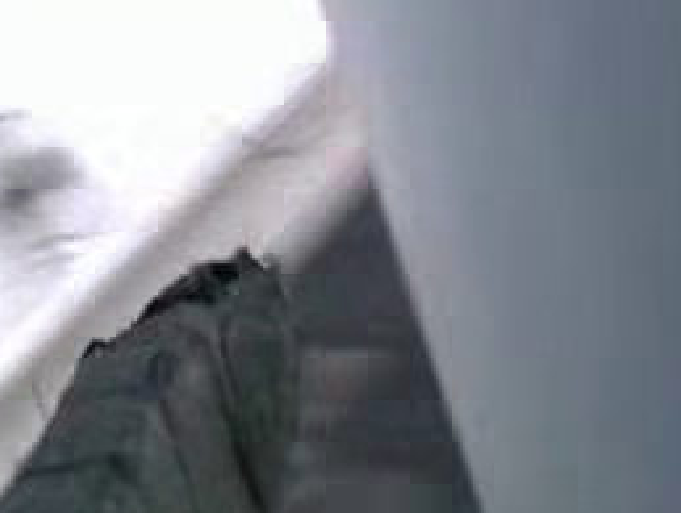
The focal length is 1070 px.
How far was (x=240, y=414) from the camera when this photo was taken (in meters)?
0.089

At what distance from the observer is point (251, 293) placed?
0.096m

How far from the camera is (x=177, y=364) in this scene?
0.271 ft

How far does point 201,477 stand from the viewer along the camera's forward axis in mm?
81

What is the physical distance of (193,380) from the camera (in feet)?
0.273
